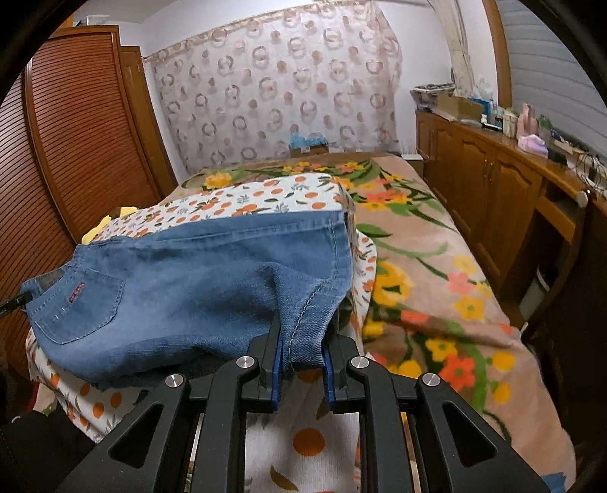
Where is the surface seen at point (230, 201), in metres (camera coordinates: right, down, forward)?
(-0.132, -0.109, 0.423)

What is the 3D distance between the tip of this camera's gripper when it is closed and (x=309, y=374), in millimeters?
52

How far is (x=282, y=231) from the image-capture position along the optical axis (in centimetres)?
20.6

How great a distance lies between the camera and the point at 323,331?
89 mm

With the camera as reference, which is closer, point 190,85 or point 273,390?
point 273,390

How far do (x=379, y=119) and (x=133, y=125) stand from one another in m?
1.869

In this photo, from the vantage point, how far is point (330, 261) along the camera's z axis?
0.171 m

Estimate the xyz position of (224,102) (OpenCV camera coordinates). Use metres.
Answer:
(-0.691, -1.413, 1.710)

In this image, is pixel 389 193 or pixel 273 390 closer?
pixel 273 390

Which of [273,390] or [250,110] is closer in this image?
[273,390]

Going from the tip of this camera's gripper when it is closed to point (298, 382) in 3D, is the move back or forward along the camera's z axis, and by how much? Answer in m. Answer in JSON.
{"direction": "forward", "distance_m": 0.022}

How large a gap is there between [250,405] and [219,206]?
40.5 centimetres

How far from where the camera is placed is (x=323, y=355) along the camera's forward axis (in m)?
0.084

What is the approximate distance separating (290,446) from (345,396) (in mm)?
91

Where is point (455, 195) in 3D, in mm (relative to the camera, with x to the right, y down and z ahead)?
(1045, -441, 1334)

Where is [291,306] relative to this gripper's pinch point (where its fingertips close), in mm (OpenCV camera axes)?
(-6, -16, -26)

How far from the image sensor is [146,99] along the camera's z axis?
1.487m

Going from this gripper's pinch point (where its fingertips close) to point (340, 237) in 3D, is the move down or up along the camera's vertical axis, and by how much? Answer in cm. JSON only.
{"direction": "up", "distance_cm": 5.4}

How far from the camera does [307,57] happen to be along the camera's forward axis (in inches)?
56.48

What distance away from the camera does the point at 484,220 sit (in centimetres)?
102.6

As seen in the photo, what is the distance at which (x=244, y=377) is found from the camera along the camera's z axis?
6.8cm

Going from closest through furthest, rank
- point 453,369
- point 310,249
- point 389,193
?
point 310,249 → point 453,369 → point 389,193

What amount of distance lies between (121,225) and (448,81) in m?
2.480

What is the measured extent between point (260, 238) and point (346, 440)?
0.566ft

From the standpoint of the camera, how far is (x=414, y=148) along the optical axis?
184.0 centimetres

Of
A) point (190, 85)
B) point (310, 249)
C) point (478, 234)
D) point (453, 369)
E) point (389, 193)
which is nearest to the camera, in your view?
point (310, 249)

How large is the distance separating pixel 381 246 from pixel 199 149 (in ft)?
6.990
